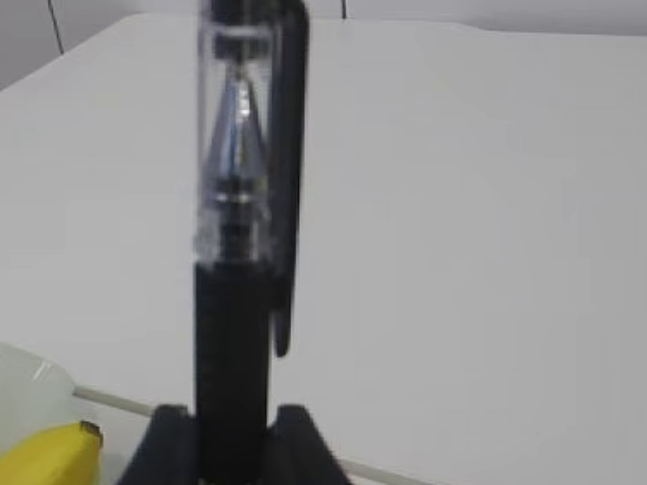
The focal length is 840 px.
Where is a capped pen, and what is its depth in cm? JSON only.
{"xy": [236, 217], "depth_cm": 10.2}
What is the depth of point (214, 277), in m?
0.104
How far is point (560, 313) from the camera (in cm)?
47.1
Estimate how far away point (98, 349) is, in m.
0.497
